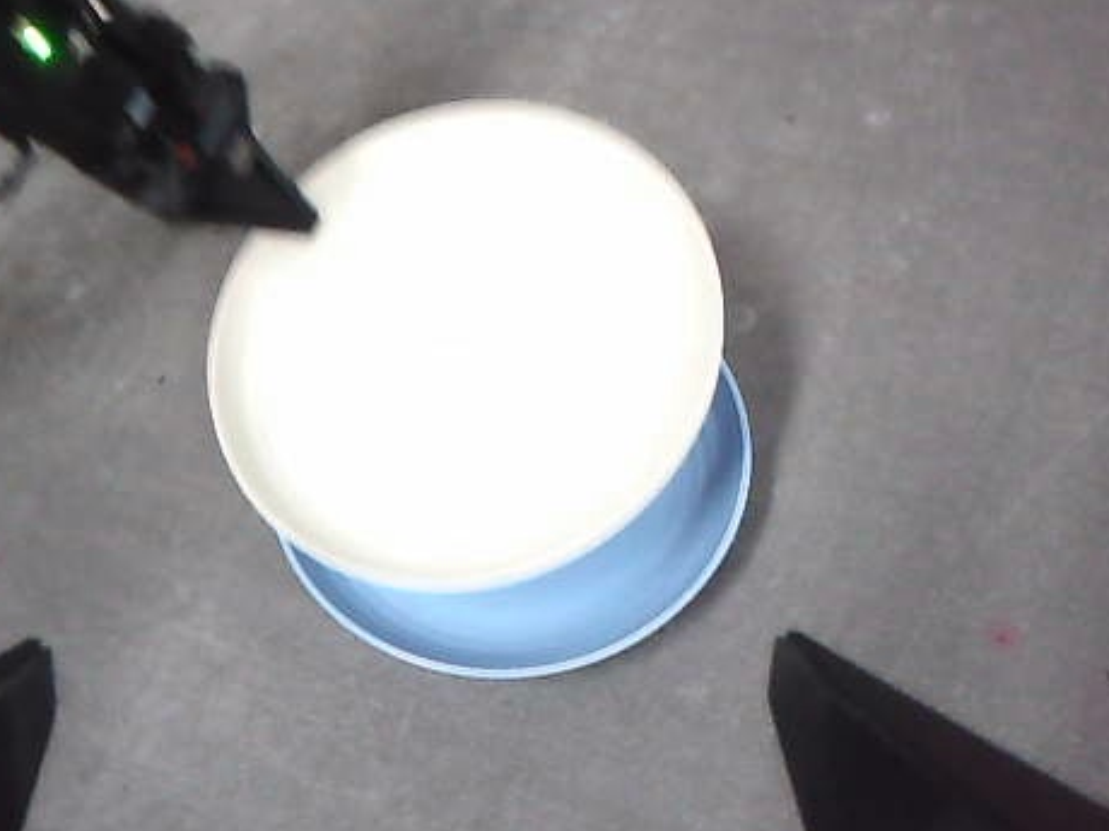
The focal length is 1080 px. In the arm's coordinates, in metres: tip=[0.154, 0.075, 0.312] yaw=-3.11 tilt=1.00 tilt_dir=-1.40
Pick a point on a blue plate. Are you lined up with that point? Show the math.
Blue plate: at (572, 617)
Going straight down, the gripper lands: below the picture
Error right in the picture: about 0.006 m
Error up in the picture: about 0.134 m
Picture right, in the arm's axes = (cos(yaw), sin(yaw)) = (cos(-3.11), sin(-3.11)) = (-1.000, -0.032)
Picture up, in the arm's axes = (-sin(yaw), cos(yaw)) = (0.032, -1.000)
Move = error right * picture right + error up * picture up = 0.006 * (-1.000, -0.032) + 0.134 * (0.032, -1.000) = (-0.002, -0.134) m
Goal = tip + move = (0.154, 0.075) + (-0.002, -0.134) = (0.152, -0.059) m
Length of the move = sqrt((-0.002)^2 + (-0.134)^2) = 0.134 m
Lined up (within 0.02 m)? 0.134 >= 0.02, so no
